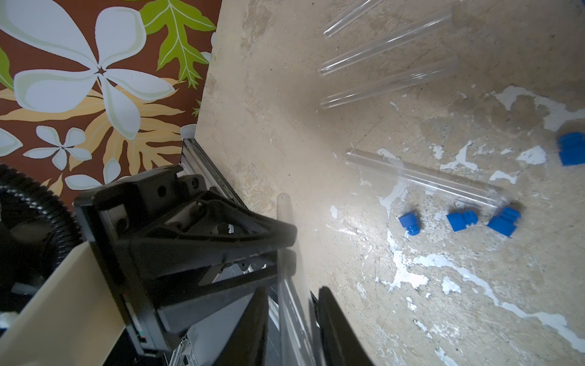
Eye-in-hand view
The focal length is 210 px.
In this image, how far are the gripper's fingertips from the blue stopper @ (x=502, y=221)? The gap is 191 millimeters.
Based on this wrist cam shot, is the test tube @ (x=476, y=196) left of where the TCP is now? No
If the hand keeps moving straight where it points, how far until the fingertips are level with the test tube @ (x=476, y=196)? Roughly 102 millimeters.
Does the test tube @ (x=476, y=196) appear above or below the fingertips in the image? In the image, the test tube @ (x=476, y=196) is above the fingertips.
